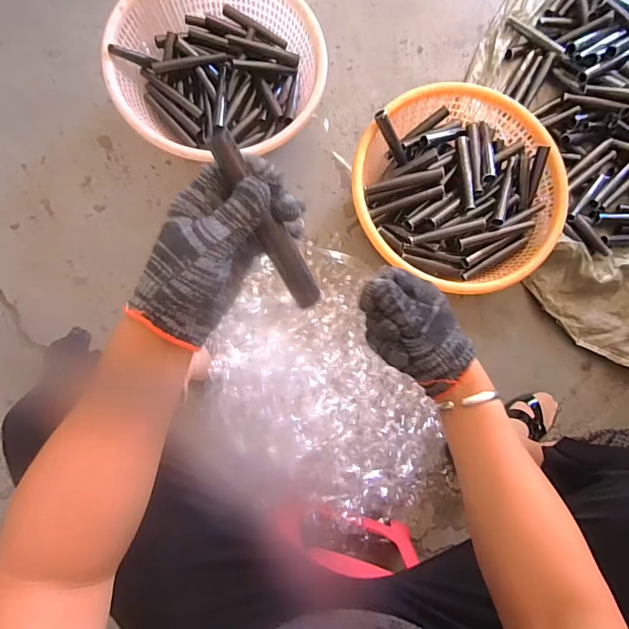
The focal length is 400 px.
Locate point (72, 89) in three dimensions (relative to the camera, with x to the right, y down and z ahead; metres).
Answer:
(-0.514, -0.476, 0.843)

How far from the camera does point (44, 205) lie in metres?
0.811

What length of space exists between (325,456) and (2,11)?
1.136 meters

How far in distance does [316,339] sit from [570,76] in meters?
0.807

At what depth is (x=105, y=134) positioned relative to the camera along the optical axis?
0.837 metres

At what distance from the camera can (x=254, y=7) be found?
0.801 metres

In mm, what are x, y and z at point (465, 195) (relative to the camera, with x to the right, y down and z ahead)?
(289, -229, 761)

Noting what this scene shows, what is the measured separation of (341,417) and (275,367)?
0.484ft

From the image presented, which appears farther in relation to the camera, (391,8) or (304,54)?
(391,8)

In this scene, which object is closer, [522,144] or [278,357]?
[278,357]

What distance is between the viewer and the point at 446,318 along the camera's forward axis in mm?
359

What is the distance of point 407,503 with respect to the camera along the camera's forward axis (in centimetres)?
75.7

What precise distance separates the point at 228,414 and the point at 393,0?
988 mm

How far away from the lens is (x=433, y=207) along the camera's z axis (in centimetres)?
77.4

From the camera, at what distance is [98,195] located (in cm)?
81.7

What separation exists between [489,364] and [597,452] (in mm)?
373

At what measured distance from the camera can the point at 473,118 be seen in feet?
2.705

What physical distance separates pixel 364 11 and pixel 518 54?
370mm

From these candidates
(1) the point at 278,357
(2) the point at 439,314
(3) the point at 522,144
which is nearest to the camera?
(2) the point at 439,314

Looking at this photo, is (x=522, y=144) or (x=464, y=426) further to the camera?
(x=522, y=144)

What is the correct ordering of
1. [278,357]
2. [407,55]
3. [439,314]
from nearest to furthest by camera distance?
[439,314]
[278,357]
[407,55]

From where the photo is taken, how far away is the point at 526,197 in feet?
2.600

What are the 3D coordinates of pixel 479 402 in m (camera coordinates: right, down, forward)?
(0.151, 0.080, 0.363)
